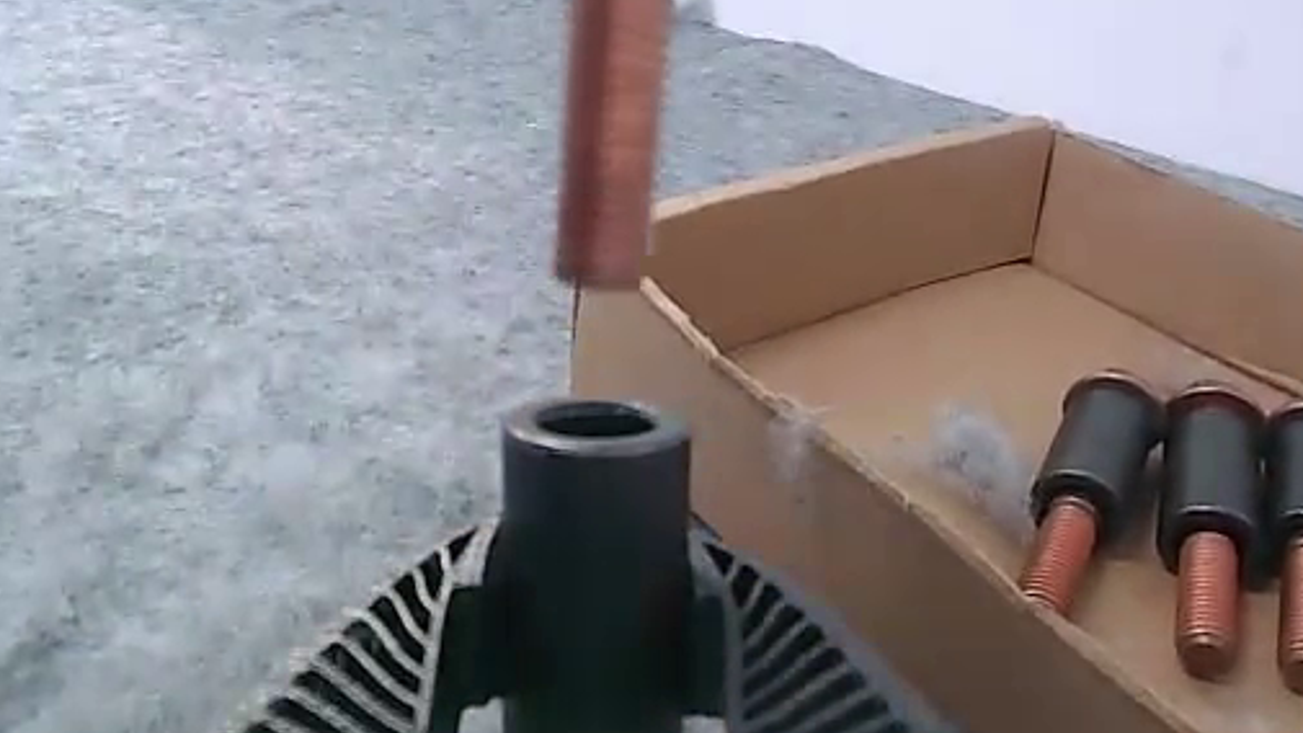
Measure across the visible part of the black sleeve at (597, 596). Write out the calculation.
Physical size ≈ 1.9 cm
Opposite edges: (499, 596), (692, 596)
Size in the image = 692 - 499 = 193 px
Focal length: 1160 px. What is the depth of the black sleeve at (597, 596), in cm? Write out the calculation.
Distance from the camera = focal length × physical size / size in the image = 1160 × 1.9 / 193 = 11.4 cm
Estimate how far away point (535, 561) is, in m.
0.110
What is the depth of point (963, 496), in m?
0.222
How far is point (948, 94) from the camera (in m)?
0.447
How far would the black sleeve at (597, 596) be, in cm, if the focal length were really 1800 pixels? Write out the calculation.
Distance from the camera = focal length × physical size / size in the image = 1800 × 1.9 / 193 = 17.7 cm
